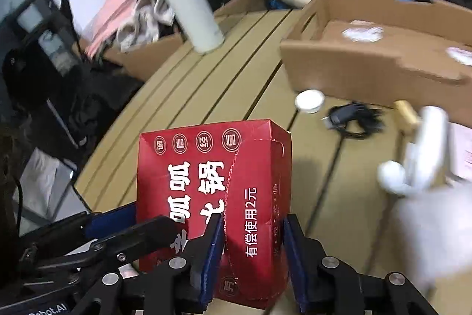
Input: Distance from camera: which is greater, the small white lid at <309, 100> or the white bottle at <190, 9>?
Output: The white bottle is the farther one.
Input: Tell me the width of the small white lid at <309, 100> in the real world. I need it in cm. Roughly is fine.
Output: 3cm
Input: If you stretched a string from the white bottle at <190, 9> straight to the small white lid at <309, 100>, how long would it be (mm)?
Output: ~284mm
